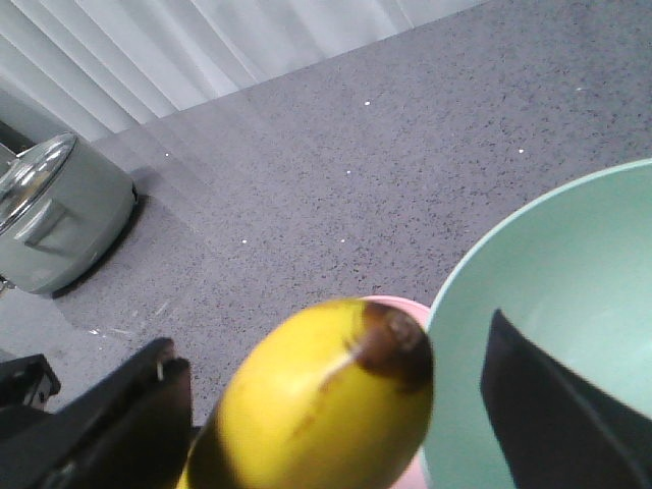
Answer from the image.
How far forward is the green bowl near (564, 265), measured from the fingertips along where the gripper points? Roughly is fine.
145 millimeters

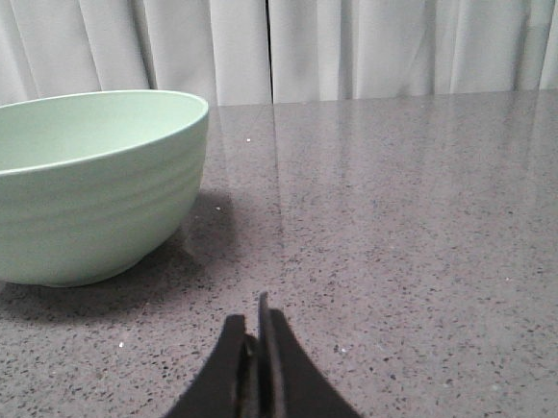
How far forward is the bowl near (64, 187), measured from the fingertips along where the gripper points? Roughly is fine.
118 millimeters

